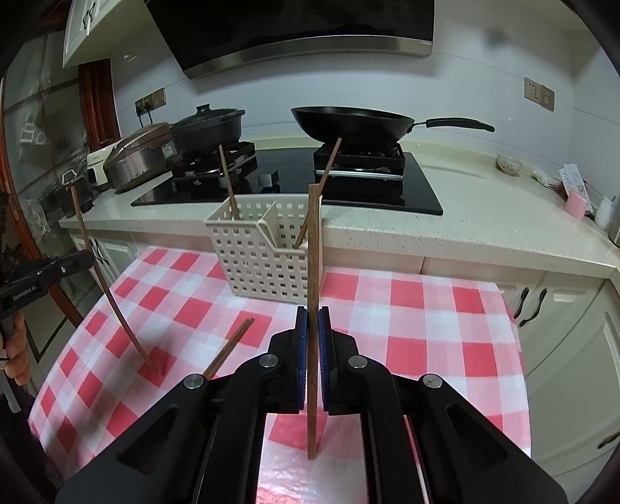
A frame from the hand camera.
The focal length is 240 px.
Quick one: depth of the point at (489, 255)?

It's roughly 12.2 inches from the lens.

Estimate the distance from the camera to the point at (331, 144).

I'd estimate 19.8 inches.

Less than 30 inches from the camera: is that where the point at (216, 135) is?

yes

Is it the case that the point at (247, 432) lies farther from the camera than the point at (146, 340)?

no

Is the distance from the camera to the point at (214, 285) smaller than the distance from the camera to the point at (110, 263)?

yes

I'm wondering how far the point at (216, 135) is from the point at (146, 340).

Roughly 21.2 inches.

